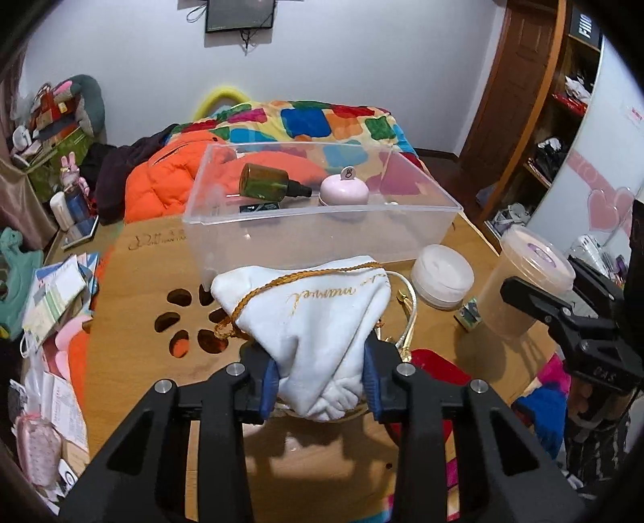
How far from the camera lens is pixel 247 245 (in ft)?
0.607

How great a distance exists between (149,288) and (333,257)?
0.595ft

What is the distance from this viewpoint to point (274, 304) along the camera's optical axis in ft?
0.311

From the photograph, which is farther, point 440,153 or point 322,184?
point 440,153

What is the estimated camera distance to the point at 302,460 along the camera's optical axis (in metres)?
0.121

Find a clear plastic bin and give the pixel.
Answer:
(322, 225)

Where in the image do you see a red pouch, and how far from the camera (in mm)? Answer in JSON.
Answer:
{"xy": [439, 369], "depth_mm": 143}

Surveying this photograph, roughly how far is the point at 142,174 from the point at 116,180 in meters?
0.437

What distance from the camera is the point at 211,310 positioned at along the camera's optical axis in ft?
0.629

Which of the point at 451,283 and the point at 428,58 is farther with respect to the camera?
the point at 428,58

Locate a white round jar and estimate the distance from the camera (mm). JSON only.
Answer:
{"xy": [442, 278], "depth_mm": 213}

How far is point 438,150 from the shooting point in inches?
83.75

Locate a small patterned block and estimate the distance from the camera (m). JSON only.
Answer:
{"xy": [468, 314], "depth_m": 0.208}

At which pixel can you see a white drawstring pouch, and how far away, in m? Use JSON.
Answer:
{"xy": [310, 317], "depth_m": 0.094}

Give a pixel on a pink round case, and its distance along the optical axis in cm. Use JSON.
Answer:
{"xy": [343, 190], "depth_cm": 27.9}

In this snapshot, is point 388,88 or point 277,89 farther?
point 388,88

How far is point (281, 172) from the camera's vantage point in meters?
0.284

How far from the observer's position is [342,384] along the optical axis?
0.094 m

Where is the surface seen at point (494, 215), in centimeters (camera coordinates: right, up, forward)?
(113.2, 28.9, 132.4)

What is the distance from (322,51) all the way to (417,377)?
1.787 metres

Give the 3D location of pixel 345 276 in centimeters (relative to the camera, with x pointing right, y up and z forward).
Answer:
(1.1, -0.8, 11.3)

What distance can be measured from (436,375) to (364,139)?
0.744 meters

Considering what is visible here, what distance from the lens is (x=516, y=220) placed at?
1.196m
